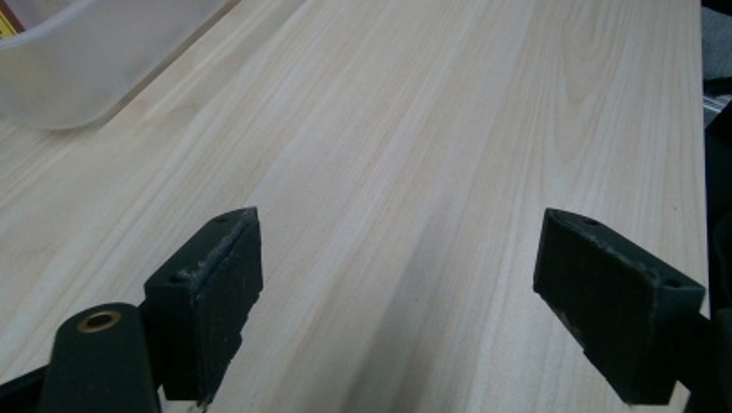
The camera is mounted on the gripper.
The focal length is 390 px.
Say whether the surface at (618, 42) sits closer to the lens than the surface at (140, 108) does.
No.
Say whether the surface at (485, 236) sits closer to the lens than the surface at (510, 113) does.
Yes.
Say whether the surface at (201, 362) sits closer to the lens than the surface at (136, 256) does.
Yes.
If I drew a straight line from the surface at (510, 113) to the surface at (485, 236), how long would it be? [inches]
2.9 inches.
The surface at (337, 301) — depth? [inches]
5.6 inches.
I'd like to know the distance between the surface at (136, 256) and the surface at (201, 362). [inches]
3.7 inches.
